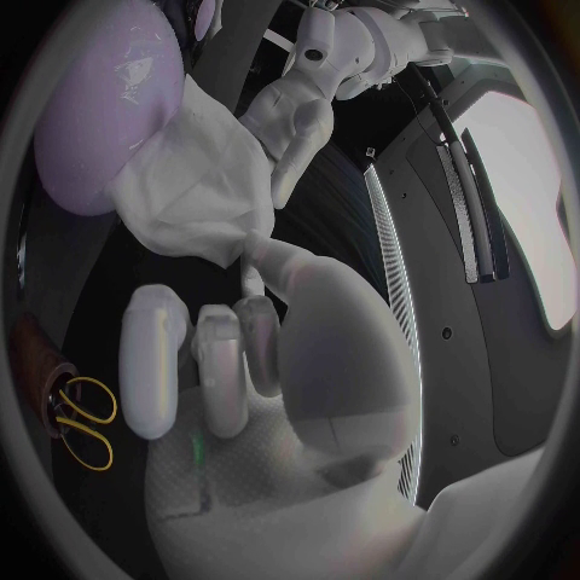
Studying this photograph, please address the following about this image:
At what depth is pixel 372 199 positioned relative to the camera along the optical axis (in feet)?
6.69

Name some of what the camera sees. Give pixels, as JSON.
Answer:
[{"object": "yellow-handled scissors", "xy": [80, 427]}]

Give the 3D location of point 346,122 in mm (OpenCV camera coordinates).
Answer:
(954, -2104, 1936)

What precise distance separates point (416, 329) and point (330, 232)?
979 millimetres

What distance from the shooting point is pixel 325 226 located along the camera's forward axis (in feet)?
3.91

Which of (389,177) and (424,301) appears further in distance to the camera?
(389,177)

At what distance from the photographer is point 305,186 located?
121.8 cm

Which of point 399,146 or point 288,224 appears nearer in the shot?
point 288,224

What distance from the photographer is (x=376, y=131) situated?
6.151ft

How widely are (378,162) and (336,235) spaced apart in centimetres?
194.0

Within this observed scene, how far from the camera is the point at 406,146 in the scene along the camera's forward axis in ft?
5.21

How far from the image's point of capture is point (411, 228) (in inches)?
53.99

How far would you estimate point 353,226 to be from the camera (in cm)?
146.2

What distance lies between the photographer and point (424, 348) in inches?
38.52

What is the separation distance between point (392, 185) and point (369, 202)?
38.6cm

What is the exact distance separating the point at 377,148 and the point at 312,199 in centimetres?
204.2

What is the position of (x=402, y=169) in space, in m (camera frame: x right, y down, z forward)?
(1.571, -1.286, 1.614)

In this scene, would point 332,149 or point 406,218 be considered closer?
point 406,218
